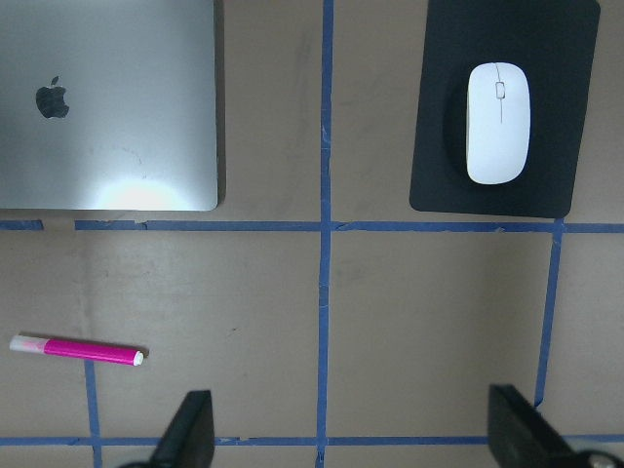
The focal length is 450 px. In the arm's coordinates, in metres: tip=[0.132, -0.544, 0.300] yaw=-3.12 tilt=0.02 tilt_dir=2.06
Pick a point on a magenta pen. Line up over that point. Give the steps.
Magenta pen: at (65, 348)
Spot straight below the gripper: (323, 257)
Gap right in the image: about -0.267 m
Gap up in the image: about -0.089 m
Image right, in the arm's axes = (cos(yaw), sin(yaw)) = (cos(-3.12), sin(-3.12)) = (-1.000, -0.022)
Image up, in the arm's axes = (-sin(yaw), cos(yaw)) = (0.022, -1.000)
Move = gap right * image right + gap up * image up = -0.267 * (-1.000, -0.022) + (-0.089) * (0.022, -1.000) = (0.265, 0.095) m
Goal = tip + move = (0.132, -0.544) + (0.265, 0.095) = (0.397, -0.449) m
Distance to move = sqrt(0.265^2 + 0.095^2) = 0.282 m
Lined up before the move (within 0.02 m)? 0.282 >= 0.02, so no
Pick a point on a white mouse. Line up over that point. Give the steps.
White mouse: at (499, 104)
Spot straight below the gripper: (323, 257)
Gap right in the image: about 0.162 m
Gap up in the image: about 0.145 m
Image right, in the arm's axes = (cos(yaw), sin(yaw)) = (cos(-3.12), sin(-3.12)) = (-1.000, -0.022)
Image up, in the arm's axes = (-sin(yaw), cos(yaw)) = (0.022, -1.000)
Move = gap right * image right + gap up * image up = 0.162 * (-1.000, -0.022) + 0.145 * (0.022, -1.000) = (-0.159, -0.149) m
Goal = tip + move = (0.132, -0.544) + (-0.159, -0.149) = (-0.027, -0.693) m
Distance to move = sqrt((-0.159)^2 + (-0.149)^2) = 0.218 m
Lined up before the move (within 0.02 m)? 0.218 >= 0.02, so no
